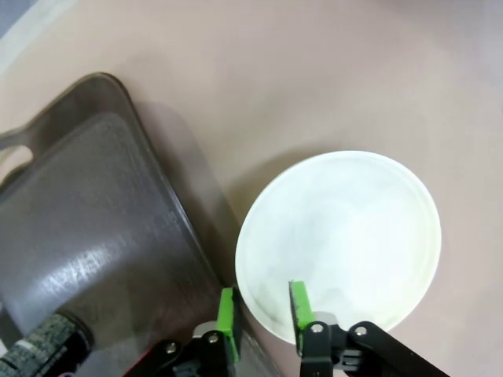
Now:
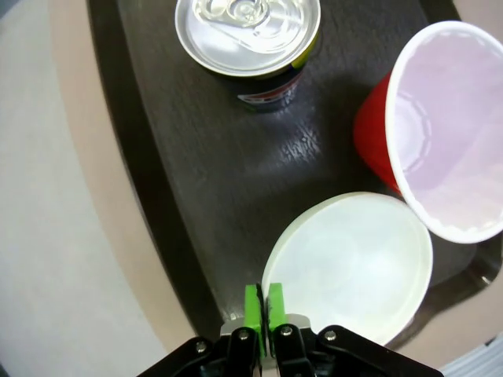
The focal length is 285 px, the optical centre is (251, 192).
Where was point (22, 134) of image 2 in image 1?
out of view
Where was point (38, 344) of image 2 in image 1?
out of view
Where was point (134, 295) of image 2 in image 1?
out of view
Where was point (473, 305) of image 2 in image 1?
out of view
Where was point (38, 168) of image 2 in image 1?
out of view
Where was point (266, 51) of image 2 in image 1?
out of view
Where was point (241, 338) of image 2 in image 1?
on the gripper
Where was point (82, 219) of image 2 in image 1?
out of view
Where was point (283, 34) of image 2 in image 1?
out of view
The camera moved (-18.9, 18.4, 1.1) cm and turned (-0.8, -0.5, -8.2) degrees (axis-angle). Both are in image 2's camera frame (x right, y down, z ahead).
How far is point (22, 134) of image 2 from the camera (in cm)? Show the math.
Match in image 1: out of view, so can't triangulate
Depth ≈ 22.2 cm
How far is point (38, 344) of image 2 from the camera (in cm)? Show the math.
Match in image 1: out of view, so can't triangulate
Depth ≈ 27.8 cm
